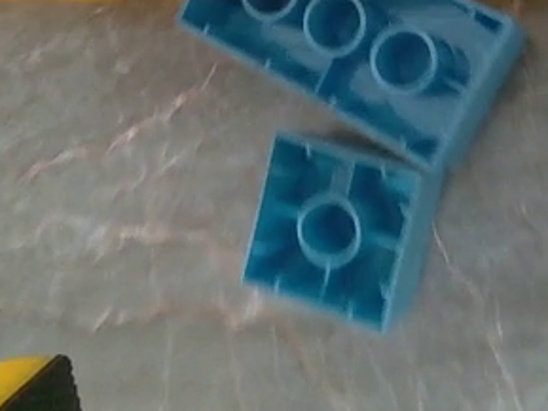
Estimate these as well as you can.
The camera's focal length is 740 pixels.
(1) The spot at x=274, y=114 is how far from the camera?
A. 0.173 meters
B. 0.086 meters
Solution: A. 0.173 meters
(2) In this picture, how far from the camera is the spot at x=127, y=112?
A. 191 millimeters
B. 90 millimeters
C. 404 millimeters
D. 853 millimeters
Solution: A. 191 millimeters
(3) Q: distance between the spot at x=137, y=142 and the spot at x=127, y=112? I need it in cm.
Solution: 0.8 centimeters
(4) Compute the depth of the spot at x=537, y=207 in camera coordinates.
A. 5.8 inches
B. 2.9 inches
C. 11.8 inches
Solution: A. 5.8 inches
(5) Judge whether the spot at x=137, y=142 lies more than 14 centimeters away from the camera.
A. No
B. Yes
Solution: B. Yes
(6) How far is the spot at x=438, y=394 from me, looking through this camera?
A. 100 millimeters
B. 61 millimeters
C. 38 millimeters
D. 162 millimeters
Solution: D. 162 millimeters
